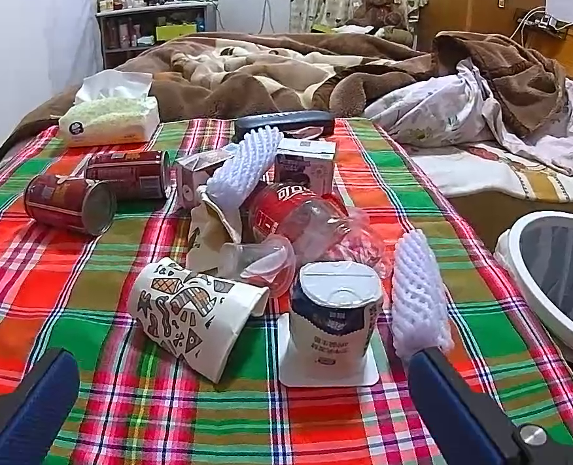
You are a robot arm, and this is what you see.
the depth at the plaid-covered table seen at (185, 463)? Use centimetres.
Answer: Its depth is about 17.5cm.
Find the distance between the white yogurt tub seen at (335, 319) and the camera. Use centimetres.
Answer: Close to 20.5cm.
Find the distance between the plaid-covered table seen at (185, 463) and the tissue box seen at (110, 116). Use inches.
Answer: It comes to 19.2in.
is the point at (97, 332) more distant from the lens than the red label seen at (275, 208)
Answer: no
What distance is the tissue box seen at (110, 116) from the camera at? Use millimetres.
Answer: 518mm from the camera.
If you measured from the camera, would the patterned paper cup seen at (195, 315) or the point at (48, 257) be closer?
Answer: Going with the patterned paper cup seen at (195, 315).
